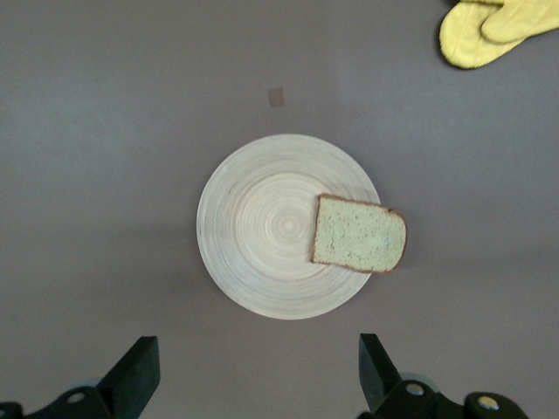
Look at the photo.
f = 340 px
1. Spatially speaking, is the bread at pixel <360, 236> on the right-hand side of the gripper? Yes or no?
yes
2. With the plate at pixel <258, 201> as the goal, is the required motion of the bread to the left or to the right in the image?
left
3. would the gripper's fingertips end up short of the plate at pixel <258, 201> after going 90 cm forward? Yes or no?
no
